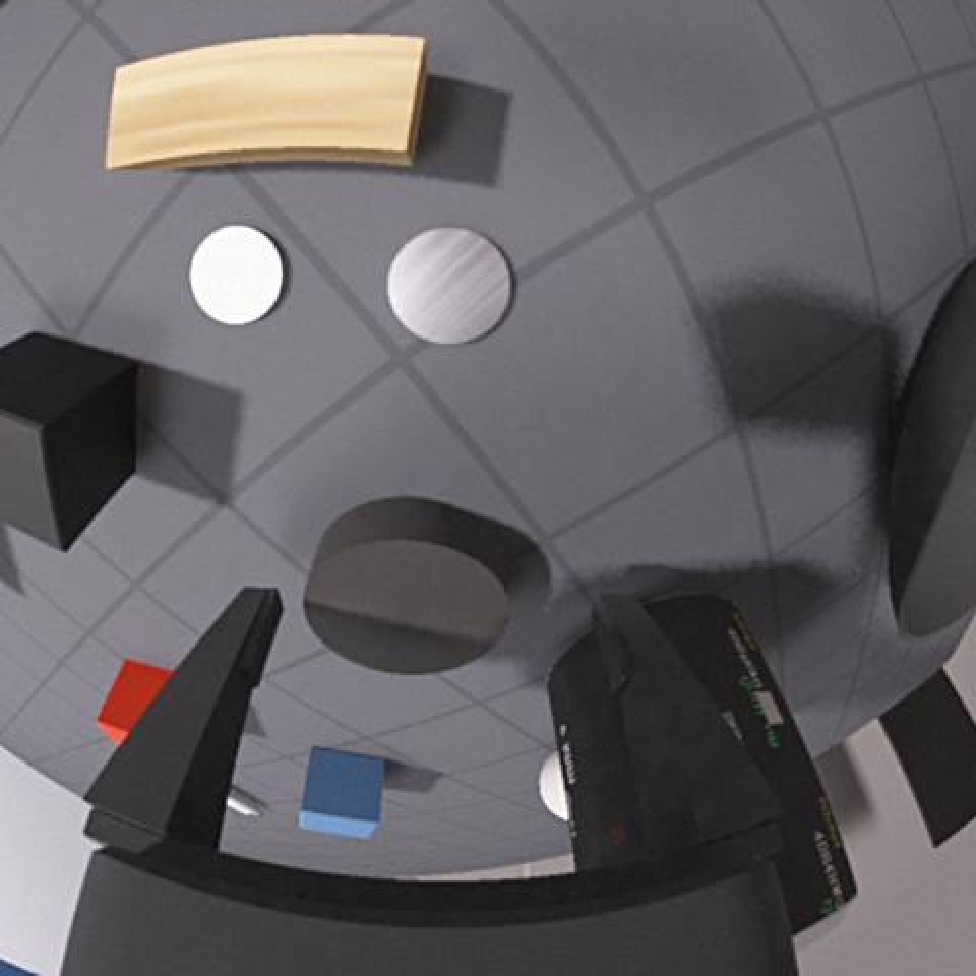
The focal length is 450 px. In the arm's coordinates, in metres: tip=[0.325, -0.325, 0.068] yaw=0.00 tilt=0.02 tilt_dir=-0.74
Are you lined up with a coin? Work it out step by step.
Coin: at (450, 285)
Going straight down, the gripper lands at: (437, 599)
Error right in the image ≈ 0.001 m
Error up in the image ≈ 0.068 m
Image right, in the arm's axes = (cos(yaw), sin(yaw)) = (cos(0.00), sin(0.00)) = (1.000, 0.000)
Image up, in the arm's axes = (-sin(yaw), cos(yaw)) = (0.000, 1.000)
Move = error right · image right + error up · image up = 0.001 · (1.000, 0.000) + 0.068 · (0.000, 1.000) = (0.001, 0.068) m
Goal = tip + move = (0.325, -0.325) + (0.001, 0.068) = (0.326, -0.257) m
Distance to move = √(0.001² + 0.068²) = 0.068 m
Lined up (within 0.02 m)? 0.068 ≥ 0.02, so no
